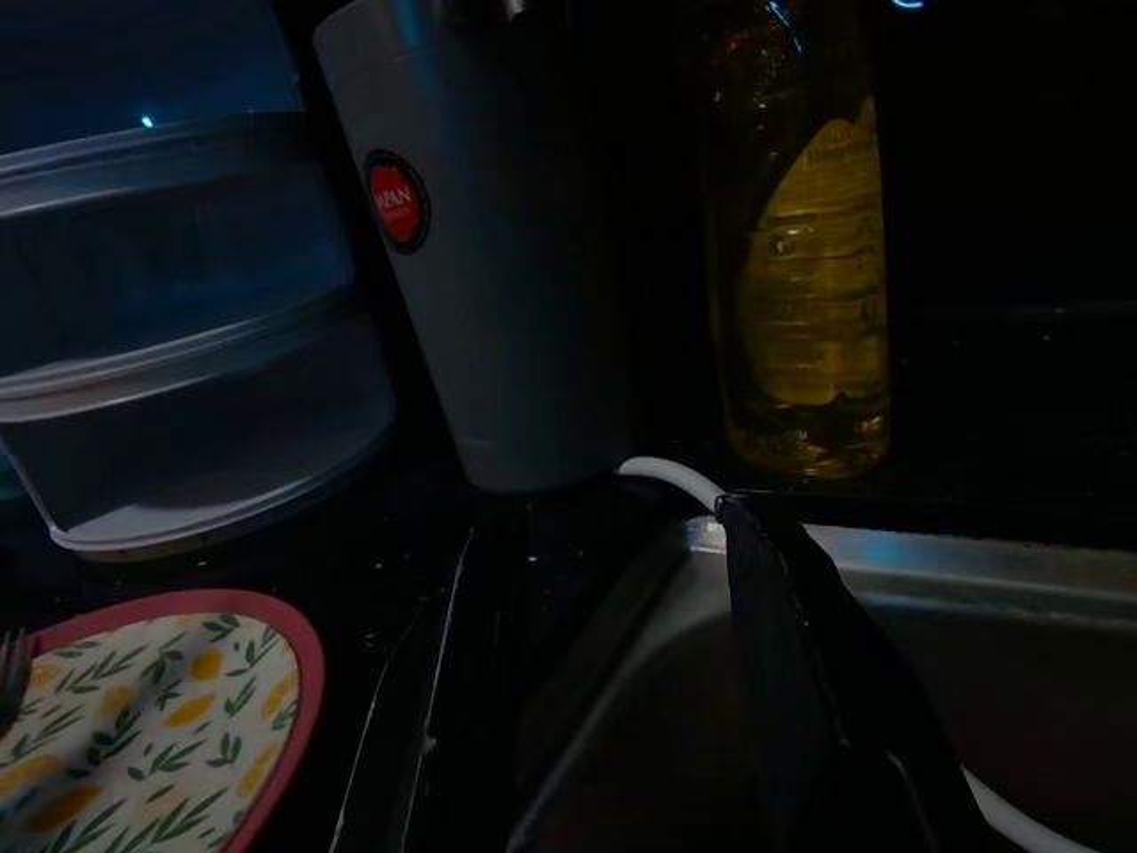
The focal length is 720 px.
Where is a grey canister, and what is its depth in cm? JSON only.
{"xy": [468, 137], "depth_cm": 31.5}
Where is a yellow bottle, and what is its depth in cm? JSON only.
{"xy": [779, 71], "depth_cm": 29.3}
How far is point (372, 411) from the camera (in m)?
0.498
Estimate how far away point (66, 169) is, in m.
0.352
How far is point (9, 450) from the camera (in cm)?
41.5
